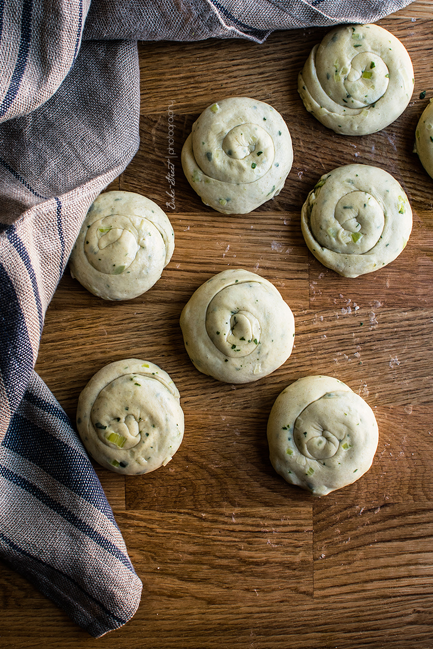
Q: Estimate how far from the lens the spiral bread roll at pixel (321, 434) is. Give it in meters.
A: Along the camera's viewing axis, the spiral bread roll at pixel (321, 434) is 0.380 metres out.
Q: is the spiral bread roll at pixel (321, 434) over 0.13 metres wide
A: No.
